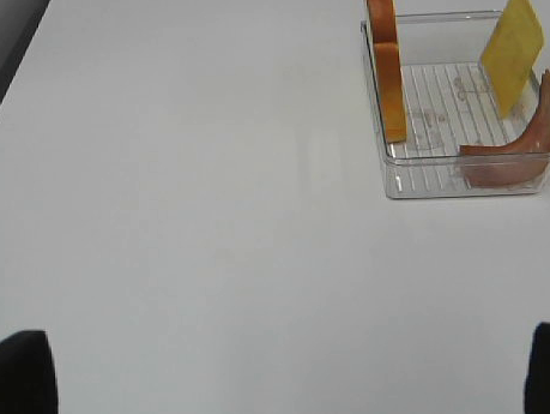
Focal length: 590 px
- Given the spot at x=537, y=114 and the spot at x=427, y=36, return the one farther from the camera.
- the spot at x=427, y=36
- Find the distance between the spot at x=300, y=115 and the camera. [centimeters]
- 54.1 cm
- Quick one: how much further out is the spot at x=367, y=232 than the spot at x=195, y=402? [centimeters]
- 8.1 cm
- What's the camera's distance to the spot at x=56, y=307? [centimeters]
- 42.0 cm
